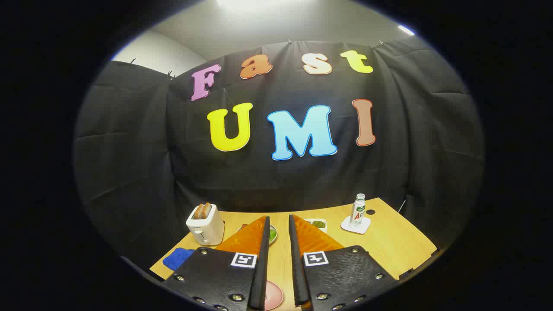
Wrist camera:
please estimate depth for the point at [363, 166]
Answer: In camera coordinates, the point at [363, 166] has a depth of 81.6 cm.
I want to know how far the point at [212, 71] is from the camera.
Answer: The estimated depth of the point at [212, 71] from the camera is 80.1 cm.
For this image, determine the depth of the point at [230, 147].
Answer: The camera's distance to the point at [230, 147] comes out to 85.9 cm.
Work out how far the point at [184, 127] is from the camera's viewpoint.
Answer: The depth of the point at [184, 127] is 87.8 cm.
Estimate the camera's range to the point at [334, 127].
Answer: In camera coordinates, the point at [334, 127] has a depth of 79.3 cm.
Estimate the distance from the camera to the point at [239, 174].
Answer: The camera is separated from the point at [239, 174] by 88.1 cm.
